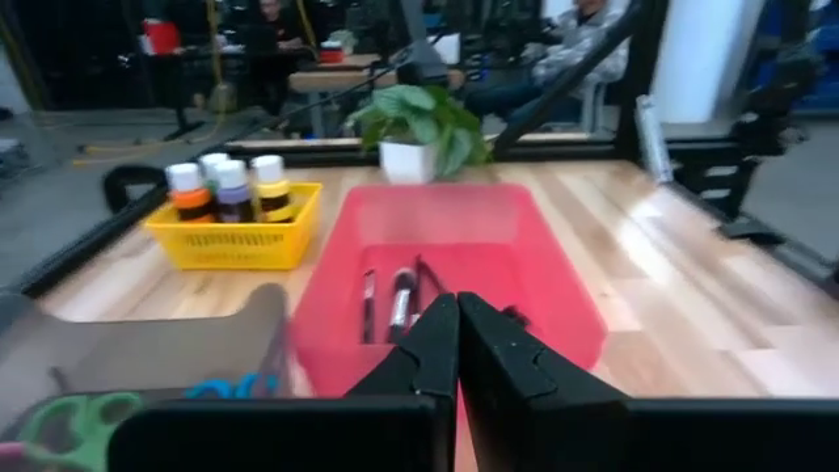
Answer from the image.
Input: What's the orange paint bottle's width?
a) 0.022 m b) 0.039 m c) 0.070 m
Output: b)
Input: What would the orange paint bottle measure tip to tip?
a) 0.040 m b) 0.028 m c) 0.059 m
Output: c)
